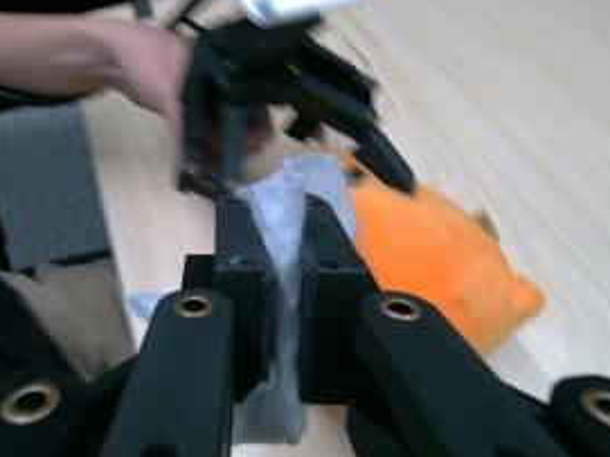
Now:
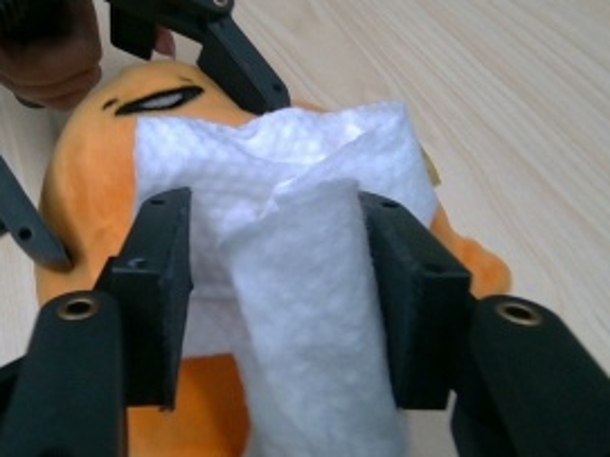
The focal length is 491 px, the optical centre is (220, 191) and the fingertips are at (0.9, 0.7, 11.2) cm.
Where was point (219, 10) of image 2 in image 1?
[369, 121]
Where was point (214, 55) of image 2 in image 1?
[368, 150]
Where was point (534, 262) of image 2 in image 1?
[555, 298]
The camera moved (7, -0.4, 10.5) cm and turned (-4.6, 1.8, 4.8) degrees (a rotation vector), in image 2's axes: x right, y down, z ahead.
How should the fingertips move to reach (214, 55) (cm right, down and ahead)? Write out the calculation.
Match in image 1: (368, 150)
Lens distortion: small
Corrected for the turn = (368, 150) rotated by (4.6, -1.8, -4.8) degrees = (347, 99)
Disparity in x = 347 - 214 = 133 px
Pixels from centre = 347 - 220 = 127 px
Depth = (focal length * move right - pixels from centre * move ahead) / disparity = (491 * 7 - 127 * 10.5) / 133 = (3437 - 1333.5) / 133 = 2103.5 / 133 = 15.8 cm
Right of the camera = (x - centre x) * depth / focal length = (214 - 220) * 15.8 / 491 = -0.2 cm
Down from the camera = (y - centre y) * depth / focal length = (55 - 191) * 15.8 / 491 = -4.4 cm
Offset = (right, down, depth) - fingertips = (-0.2, -4.4, 15.8) - (0.9, 0.7, 11.2) = (-1.1, -5.1, 4.6) cm
If I closed now, would that point be between the fingertips? no
